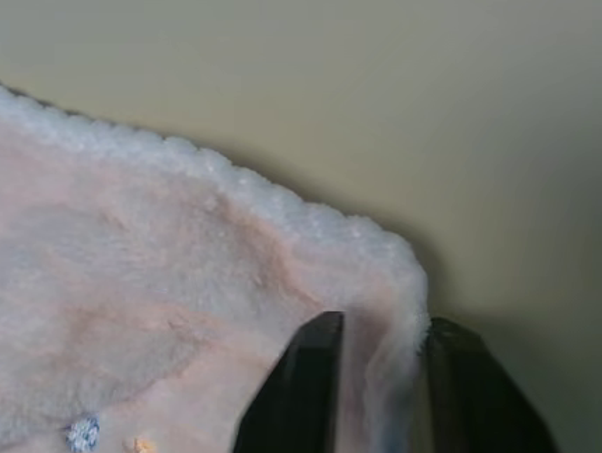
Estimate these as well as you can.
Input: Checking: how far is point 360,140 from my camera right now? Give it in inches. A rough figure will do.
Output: 6
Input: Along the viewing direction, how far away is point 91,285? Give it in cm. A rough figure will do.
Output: 12
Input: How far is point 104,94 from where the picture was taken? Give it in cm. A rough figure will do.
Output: 15
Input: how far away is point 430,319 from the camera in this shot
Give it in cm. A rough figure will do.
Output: 12
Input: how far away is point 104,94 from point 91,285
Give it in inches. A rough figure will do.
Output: 2
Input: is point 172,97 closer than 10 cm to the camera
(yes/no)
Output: no
